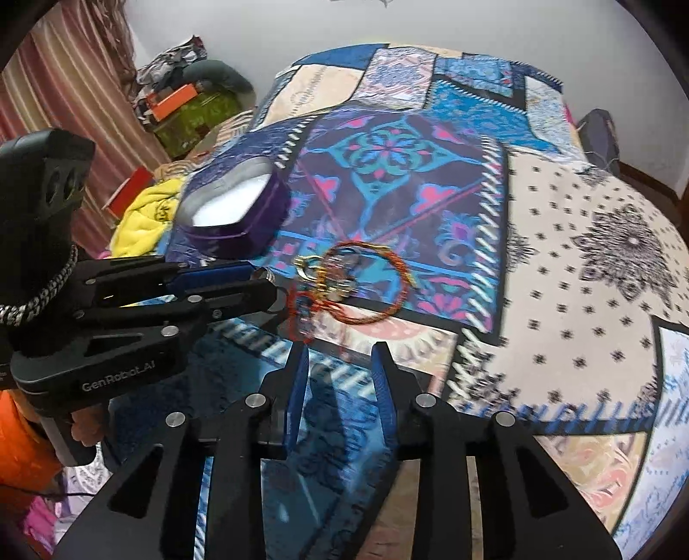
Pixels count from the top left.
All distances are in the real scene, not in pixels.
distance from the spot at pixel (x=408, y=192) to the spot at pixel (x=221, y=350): 17.0 centimeters
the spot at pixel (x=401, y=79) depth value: 44.8 centimeters
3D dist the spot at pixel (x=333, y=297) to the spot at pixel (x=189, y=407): 11.2 centimeters
